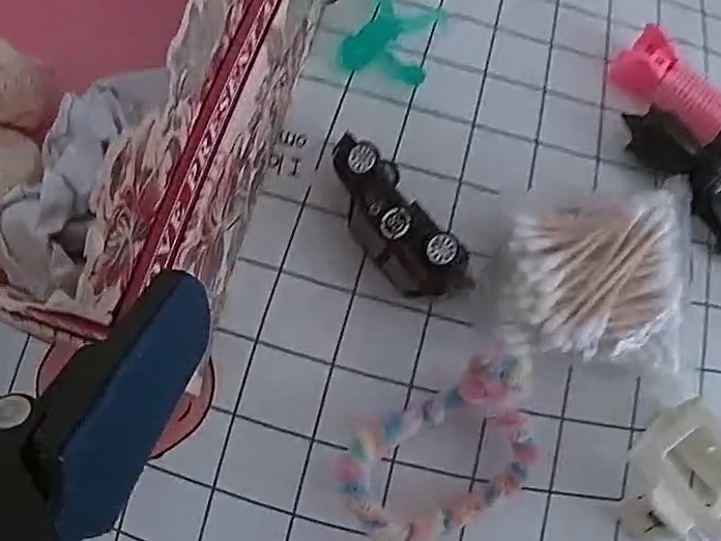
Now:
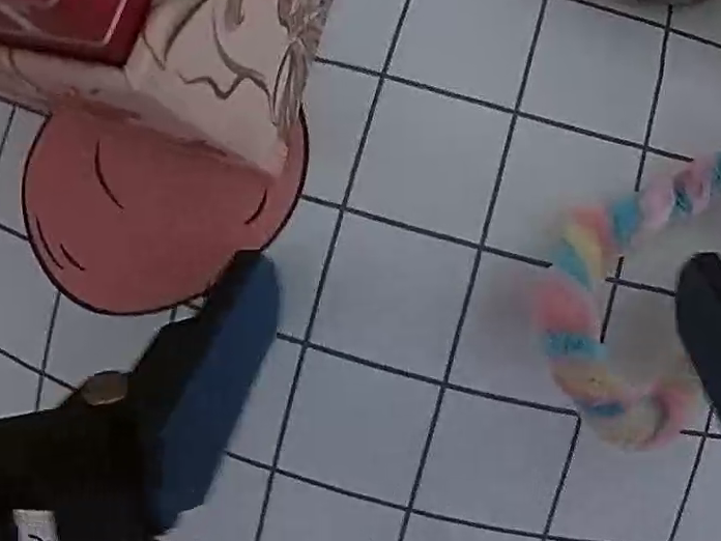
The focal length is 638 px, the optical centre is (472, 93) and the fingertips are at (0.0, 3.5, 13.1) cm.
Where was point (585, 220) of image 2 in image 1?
[368, 426]
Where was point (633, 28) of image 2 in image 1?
[406, 314]
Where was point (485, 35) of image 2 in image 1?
[316, 319]
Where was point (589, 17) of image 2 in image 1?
[379, 308]
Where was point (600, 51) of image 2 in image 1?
[384, 329]
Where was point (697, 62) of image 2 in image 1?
[446, 334]
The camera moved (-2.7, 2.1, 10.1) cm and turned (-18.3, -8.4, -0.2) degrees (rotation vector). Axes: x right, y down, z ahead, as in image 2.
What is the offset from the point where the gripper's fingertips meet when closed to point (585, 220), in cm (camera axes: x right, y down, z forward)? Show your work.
Same point in image 1: (368, 426)
Lens distortion: too large to triangulate
Estimated depth: about 12.7 cm
Right of the camera = (x - centre x) * depth / focal length = (585 - 472) * 12.7 / 638 = 2.2 cm
Down from the camera = (y - centre y) * depth / focal length = (220 - 93) * 12.7 / 638 = 2.5 cm
Offset = (right, down, depth) - fingertips = (2.2, 2.5, 12.7) - (0.0, 3.5, 13.1) = (2.2, -1.0, -0.4) cm
Would the fingertips close on that exact spot? maybe
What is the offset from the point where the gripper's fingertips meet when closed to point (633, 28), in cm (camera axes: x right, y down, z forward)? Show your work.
Same point in image 1: (406, 314)
Lens distortion: too large to triangulate
Estimated depth: about 14.0 cm
Right of the camera = (x - centre x) * depth / focal length = (633 - 472) * 14.0 / 638 = 3.5 cm
Down from the camera = (y - centre y) * depth / focal length = (28 - 93) * 14.0 / 638 = -1.4 cm
Offset = (right, down, depth) - fingertips = (3.5, -1.4, 14.0) - (0.0, 3.5, 13.1) = (3.5, -4.9, 0.9) cm
Would the fingertips close on that exact spot? no
